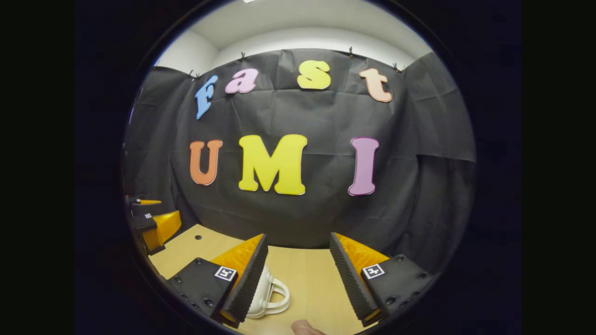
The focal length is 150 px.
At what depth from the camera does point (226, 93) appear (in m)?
0.720

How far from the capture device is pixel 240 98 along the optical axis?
69.6 cm

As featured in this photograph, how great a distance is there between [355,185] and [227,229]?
78.7 centimetres

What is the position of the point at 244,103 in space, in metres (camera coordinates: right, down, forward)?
(-0.287, -0.481, 0.696)

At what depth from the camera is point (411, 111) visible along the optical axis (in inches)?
25.54

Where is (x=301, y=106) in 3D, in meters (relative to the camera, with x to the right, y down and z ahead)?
(0.020, -0.424, 0.677)

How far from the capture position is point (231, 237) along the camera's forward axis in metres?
0.821

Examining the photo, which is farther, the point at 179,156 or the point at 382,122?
the point at 179,156

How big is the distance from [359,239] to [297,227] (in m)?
0.355

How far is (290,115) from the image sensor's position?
0.685 metres

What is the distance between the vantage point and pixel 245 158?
28.86 inches

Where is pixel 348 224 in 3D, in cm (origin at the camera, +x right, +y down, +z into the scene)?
(26.5, 24.7, 73.0)

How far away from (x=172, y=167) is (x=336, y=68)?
4.376ft

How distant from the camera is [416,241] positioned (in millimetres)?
677

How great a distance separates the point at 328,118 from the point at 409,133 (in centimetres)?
49.3

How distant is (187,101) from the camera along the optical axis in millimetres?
778

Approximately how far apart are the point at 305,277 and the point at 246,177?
24.33 inches

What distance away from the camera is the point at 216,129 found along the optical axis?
76.8cm

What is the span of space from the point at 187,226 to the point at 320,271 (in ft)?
3.302
